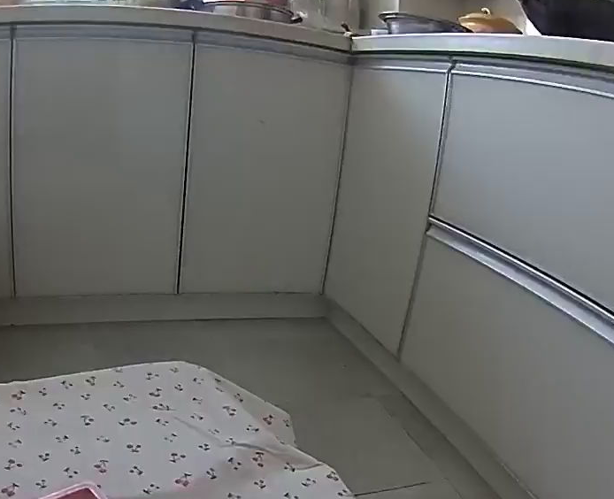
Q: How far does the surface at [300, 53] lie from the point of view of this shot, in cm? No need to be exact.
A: 129 centimetres.
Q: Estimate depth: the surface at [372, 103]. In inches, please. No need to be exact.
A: 51 inches.
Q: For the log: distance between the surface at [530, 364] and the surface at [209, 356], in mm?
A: 730 millimetres.
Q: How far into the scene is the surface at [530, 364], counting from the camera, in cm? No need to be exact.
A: 84 centimetres.
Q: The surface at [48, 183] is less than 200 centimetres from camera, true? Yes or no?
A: Yes.
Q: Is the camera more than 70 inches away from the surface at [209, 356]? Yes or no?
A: No.
